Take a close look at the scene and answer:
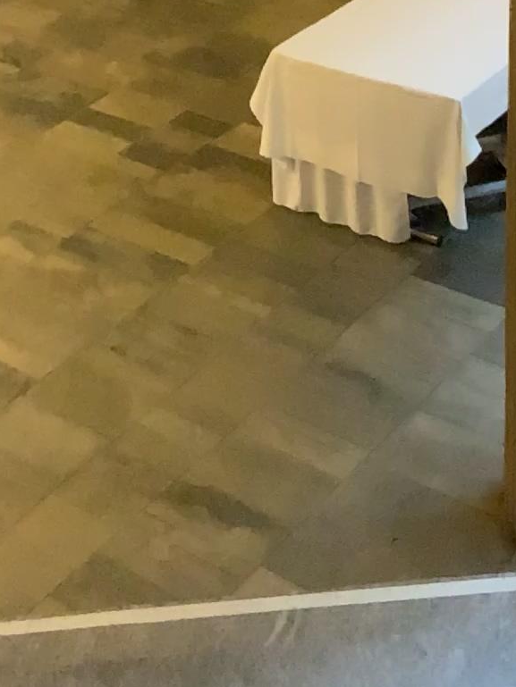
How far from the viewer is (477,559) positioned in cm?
424

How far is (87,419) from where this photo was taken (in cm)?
504

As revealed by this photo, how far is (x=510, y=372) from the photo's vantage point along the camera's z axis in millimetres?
4010

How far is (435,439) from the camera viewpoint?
4.81 metres

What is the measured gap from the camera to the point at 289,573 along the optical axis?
14.0ft

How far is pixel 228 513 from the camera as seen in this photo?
455 centimetres
